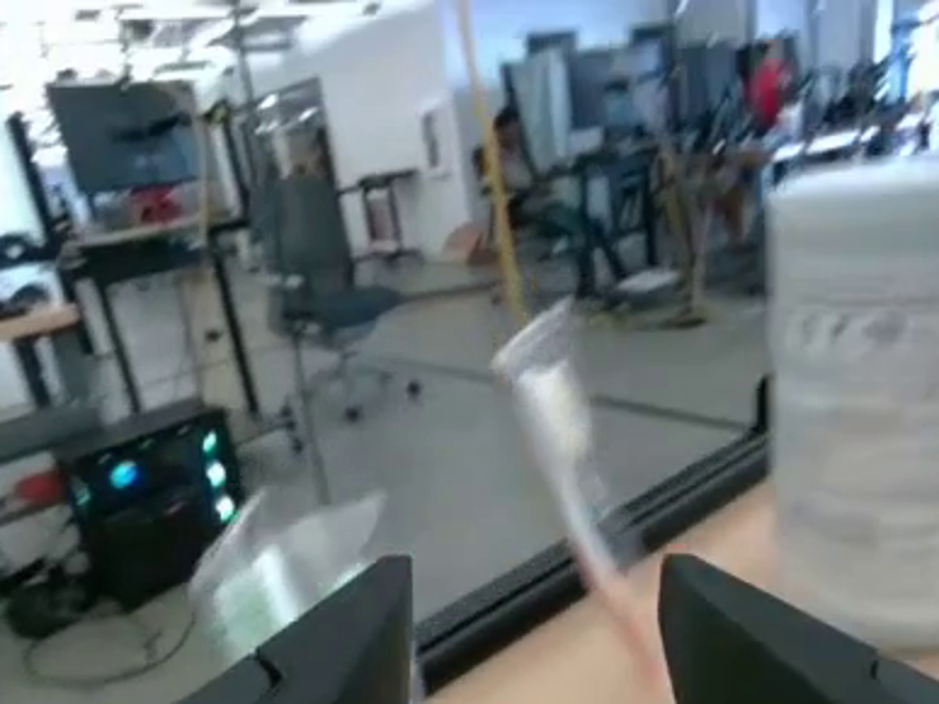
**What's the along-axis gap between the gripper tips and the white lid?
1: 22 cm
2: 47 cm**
1: 22 cm

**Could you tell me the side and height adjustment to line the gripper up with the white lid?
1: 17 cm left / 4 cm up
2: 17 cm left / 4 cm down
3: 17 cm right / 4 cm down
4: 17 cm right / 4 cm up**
4: 17 cm right / 4 cm up

